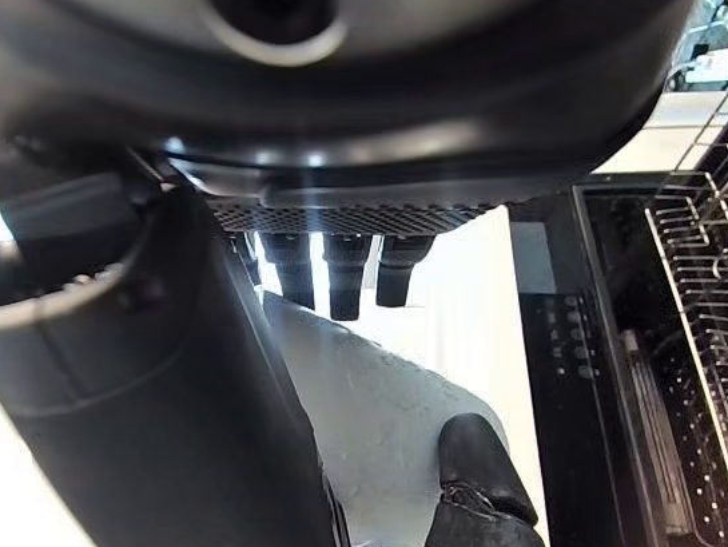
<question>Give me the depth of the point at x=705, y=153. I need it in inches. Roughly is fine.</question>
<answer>24 inches.</answer>
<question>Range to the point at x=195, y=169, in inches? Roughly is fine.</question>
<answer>2 inches.</answer>
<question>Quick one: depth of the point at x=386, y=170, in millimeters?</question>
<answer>60 millimeters.</answer>
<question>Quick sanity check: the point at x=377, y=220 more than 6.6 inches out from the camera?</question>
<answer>No.</answer>
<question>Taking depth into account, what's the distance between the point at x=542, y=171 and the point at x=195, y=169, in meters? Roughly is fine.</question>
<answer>0.05 meters.</answer>
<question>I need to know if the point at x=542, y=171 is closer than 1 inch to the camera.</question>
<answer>No.</answer>
